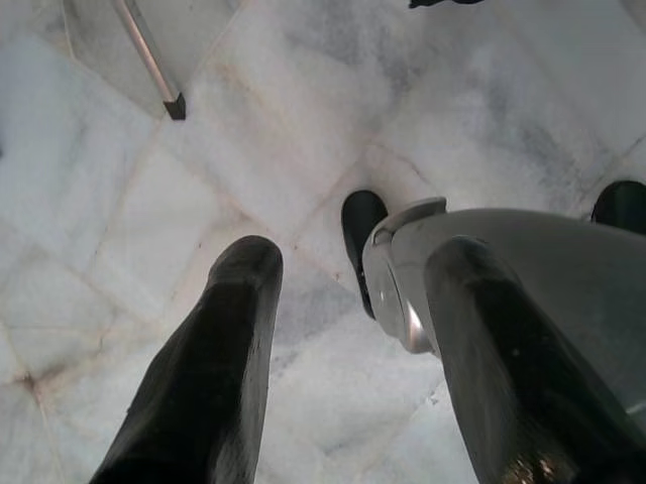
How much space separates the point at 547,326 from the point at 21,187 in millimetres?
773

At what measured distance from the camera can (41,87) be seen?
61.0 centimetres

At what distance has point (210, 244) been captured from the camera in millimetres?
620

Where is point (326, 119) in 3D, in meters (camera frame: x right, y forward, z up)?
(0.005, 0.585, 0.181)

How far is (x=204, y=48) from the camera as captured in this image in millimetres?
584

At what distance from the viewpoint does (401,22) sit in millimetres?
560

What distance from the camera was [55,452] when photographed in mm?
692

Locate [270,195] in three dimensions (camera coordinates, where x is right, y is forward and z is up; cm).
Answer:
(-7.9, 60.5, 7.3)

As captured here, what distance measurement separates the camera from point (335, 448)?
644mm

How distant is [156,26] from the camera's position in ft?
1.92

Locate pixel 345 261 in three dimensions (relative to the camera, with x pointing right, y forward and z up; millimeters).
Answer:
(34, 607, -26)

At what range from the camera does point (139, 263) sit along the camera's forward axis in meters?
0.63

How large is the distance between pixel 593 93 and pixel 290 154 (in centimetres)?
42.8

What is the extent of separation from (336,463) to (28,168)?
67.6 cm

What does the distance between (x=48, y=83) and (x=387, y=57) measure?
509mm

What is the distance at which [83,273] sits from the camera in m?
0.64

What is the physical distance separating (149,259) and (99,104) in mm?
247

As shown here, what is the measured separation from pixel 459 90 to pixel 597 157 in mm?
213
